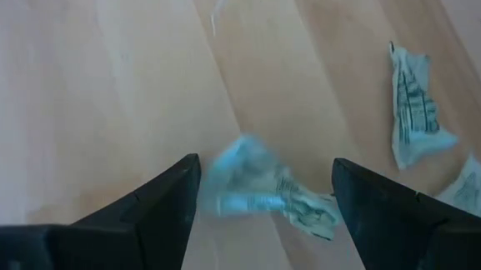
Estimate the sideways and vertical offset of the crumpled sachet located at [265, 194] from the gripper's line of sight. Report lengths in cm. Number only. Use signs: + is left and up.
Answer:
(0.1, -0.4)
